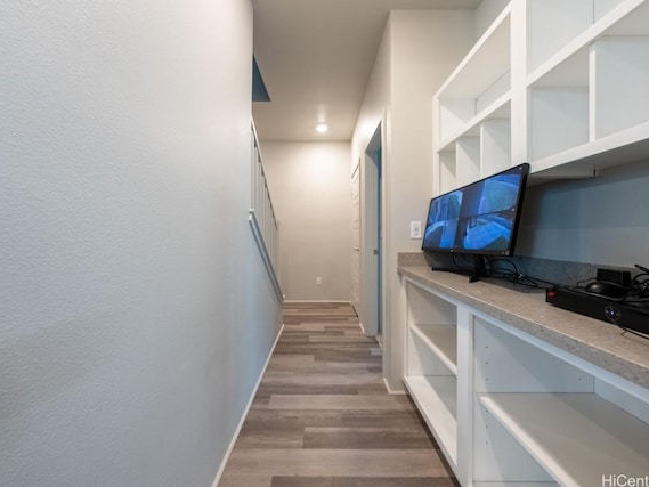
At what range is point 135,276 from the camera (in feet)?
2.50

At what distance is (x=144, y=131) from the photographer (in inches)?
31.8

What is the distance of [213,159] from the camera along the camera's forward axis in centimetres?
135

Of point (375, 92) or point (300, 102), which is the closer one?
point (375, 92)

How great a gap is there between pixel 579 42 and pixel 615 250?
701 mm

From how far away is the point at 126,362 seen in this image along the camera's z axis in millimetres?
724

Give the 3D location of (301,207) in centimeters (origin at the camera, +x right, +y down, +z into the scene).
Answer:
(-37, -61, 502)

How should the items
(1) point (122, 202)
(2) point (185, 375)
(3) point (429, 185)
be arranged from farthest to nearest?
(3) point (429, 185) > (2) point (185, 375) > (1) point (122, 202)

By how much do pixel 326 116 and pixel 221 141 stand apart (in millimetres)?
2836

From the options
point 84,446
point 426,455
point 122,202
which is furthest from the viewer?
point 426,455

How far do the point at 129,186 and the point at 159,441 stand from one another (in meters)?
0.72

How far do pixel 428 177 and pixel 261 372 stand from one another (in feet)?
6.26

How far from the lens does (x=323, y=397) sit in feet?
6.73

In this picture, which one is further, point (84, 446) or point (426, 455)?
point (426, 455)

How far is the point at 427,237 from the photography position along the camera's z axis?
1999 millimetres

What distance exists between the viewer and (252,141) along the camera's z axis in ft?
7.28

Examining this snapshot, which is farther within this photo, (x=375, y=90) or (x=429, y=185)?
(x=375, y=90)

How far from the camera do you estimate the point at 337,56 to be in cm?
267

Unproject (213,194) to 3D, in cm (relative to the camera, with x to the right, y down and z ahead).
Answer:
(-49, -22, 134)

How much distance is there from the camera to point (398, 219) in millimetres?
2098

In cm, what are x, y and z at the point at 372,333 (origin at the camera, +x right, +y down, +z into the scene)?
(53, 99, 333)

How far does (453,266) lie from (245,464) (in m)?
1.64

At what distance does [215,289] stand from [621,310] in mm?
1339
